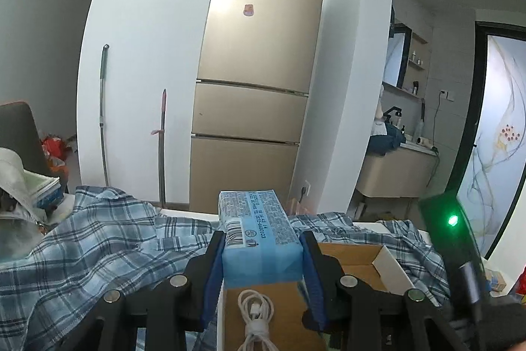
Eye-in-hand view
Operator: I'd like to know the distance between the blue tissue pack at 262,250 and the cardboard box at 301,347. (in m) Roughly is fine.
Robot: About 0.17 meters apart.
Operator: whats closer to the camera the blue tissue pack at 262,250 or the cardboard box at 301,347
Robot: Closer: the blue tissue pack
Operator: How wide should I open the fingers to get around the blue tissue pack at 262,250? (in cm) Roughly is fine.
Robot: 4 centimeters or so.
